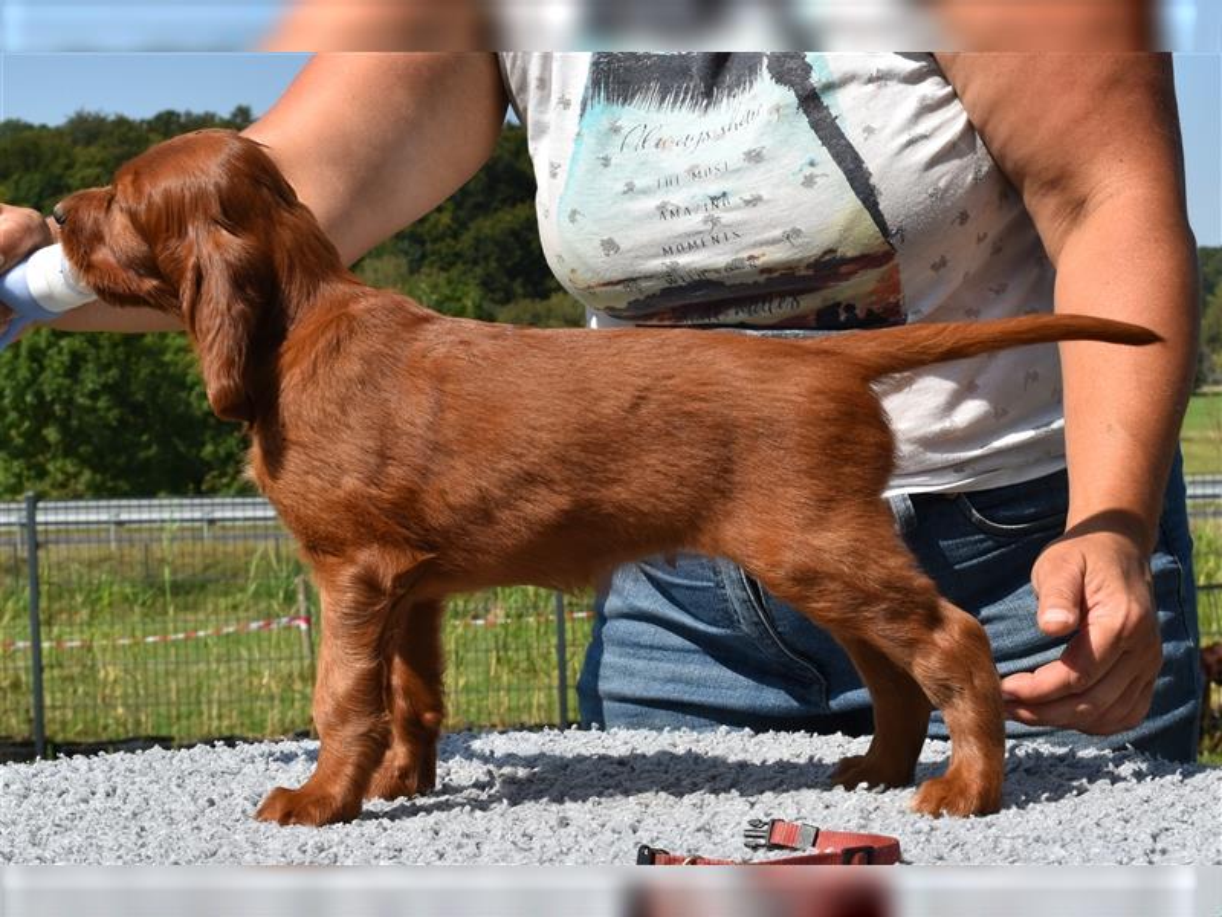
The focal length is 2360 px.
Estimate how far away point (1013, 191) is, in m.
1.522
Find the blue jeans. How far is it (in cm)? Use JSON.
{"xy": [816, 685], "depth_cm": 171.5}
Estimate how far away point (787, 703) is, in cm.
171.9
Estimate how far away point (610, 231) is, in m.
1.474
